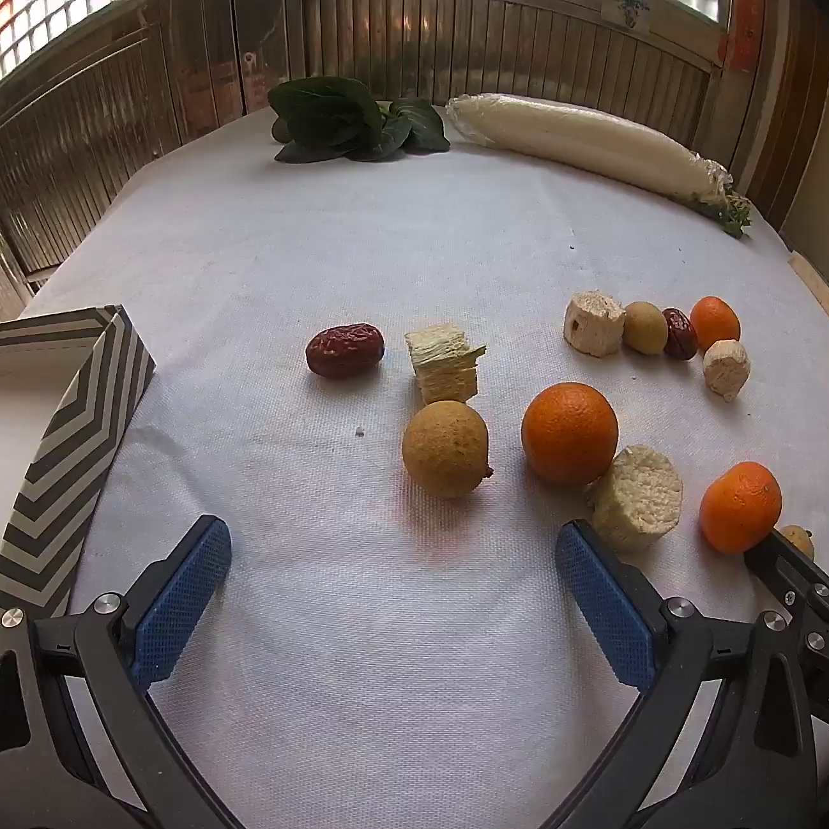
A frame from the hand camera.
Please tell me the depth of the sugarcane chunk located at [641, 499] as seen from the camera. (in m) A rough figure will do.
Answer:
About 0.10 m
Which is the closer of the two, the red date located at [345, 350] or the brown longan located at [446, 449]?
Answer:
The brown longan
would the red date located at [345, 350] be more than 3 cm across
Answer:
No
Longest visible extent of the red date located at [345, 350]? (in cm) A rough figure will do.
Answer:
About 3 cm
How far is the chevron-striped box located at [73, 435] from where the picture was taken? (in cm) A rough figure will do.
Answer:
About 10 cm
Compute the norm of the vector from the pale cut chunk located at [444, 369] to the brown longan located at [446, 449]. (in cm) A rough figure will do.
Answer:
About 3 cm
